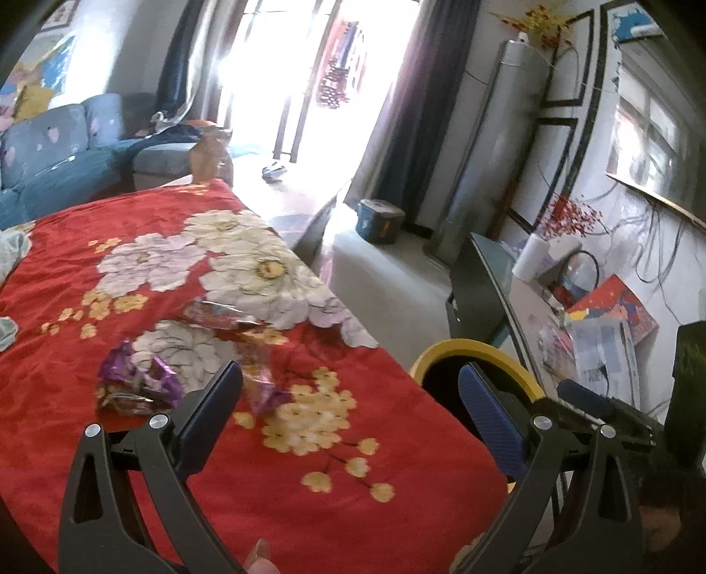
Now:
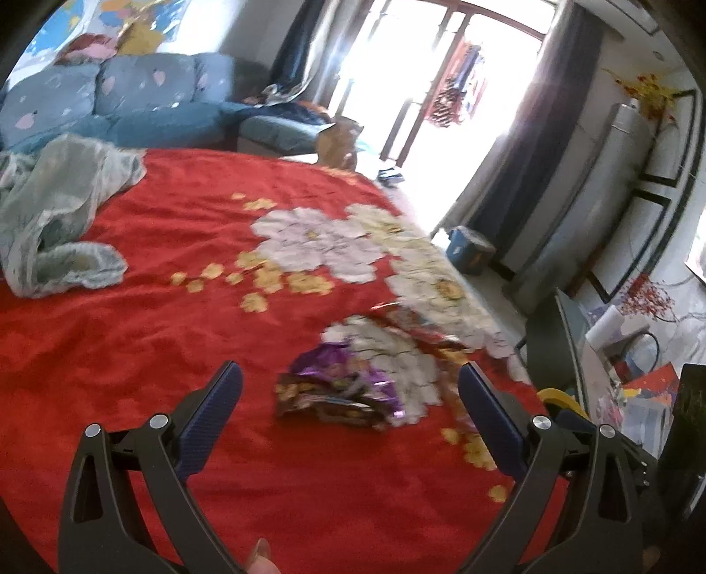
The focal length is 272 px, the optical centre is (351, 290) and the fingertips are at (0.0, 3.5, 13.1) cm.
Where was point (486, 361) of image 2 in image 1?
[309, 333]
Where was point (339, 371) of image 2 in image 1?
[125, 370]
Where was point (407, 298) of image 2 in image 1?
[217, 290]
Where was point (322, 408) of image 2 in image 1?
[116, 403]
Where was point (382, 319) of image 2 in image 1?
[183, 317]
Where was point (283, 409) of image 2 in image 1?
[97, 407]
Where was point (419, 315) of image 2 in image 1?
[214, 305]
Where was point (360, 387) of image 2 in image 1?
[139, 383]
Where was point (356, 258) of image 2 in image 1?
[177, 267]
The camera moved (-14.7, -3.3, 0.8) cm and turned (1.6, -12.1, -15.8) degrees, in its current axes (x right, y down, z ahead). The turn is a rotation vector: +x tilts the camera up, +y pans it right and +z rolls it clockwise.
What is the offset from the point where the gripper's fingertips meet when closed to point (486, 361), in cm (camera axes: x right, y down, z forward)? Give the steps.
In image 1: (309, 333)
Lens distortion: too large to triangulate
Depth by eye ≈ 26.9 cm
Right of the camera ≈ 15.1 cm
Down from the camera ≈ 8.0 cm
From the fingertips = (right, down, depth) - fingertips = (15.1, 8.0, 26.9) - (0.0, 3.5, 13.1) = (15.1, 4.5, 13.8) cm
Is that point where the fingertips would close? no
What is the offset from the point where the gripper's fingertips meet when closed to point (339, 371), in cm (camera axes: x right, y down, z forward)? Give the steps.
In image 1: (125, 370)
Lens distortion: too large to triangulate
Depth by eye ≈ 17.9 cm
Right of the camera ≈ -0.8 cm
Down from the camera ≈ 5.5 cm
From the fingertips = (right, down, depth) - fingertips = (-0.8, 5.5, 17.9) - (0.0, 3.5, 13.1) = (-0.8, 2.0, 4.8) cm
Is that point where the fingertips would close? no
